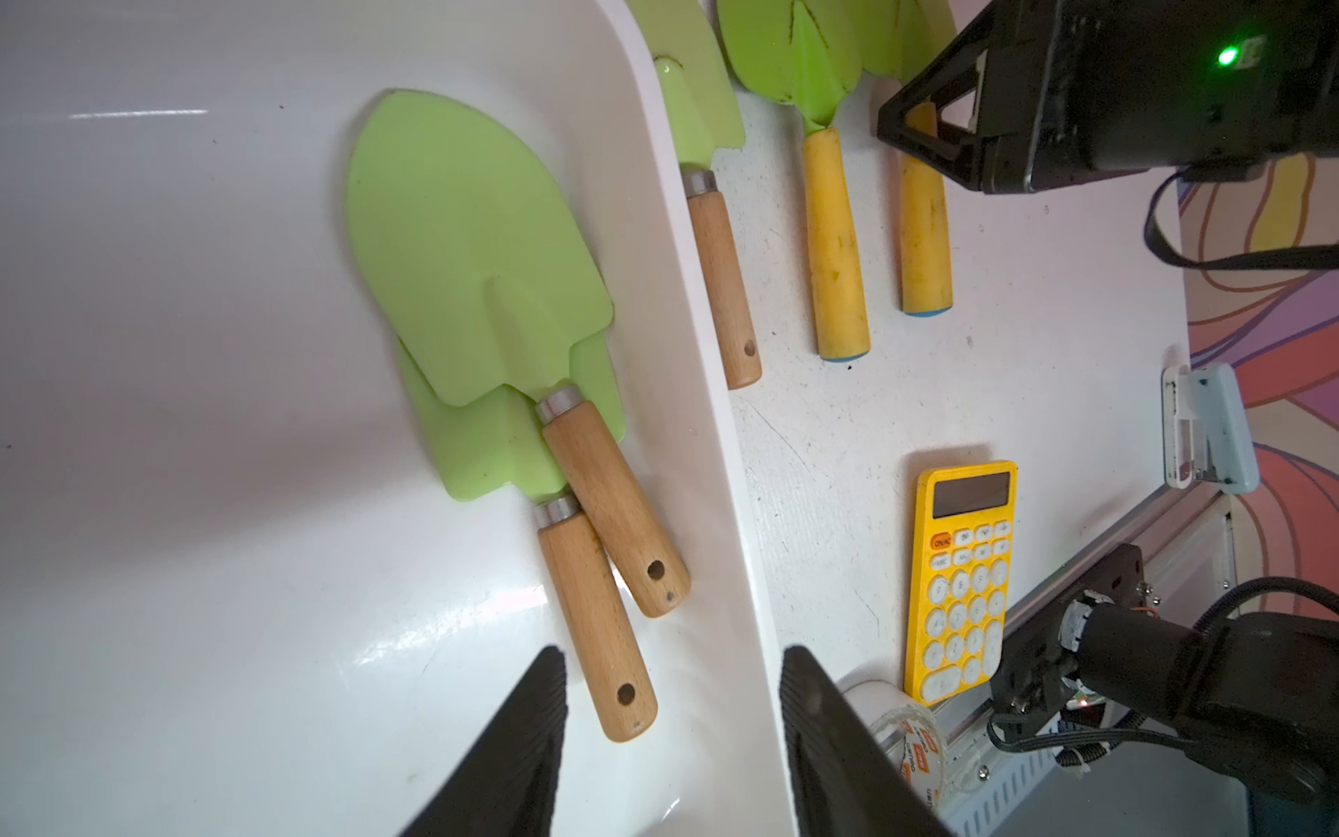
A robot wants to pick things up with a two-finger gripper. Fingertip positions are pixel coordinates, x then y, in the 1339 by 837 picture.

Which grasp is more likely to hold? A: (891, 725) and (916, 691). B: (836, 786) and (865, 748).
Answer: A

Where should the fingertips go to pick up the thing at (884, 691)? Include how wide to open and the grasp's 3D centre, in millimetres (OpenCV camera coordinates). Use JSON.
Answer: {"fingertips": [[891, 731], [918, 684]], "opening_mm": 31, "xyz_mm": [139, 164, 277]}

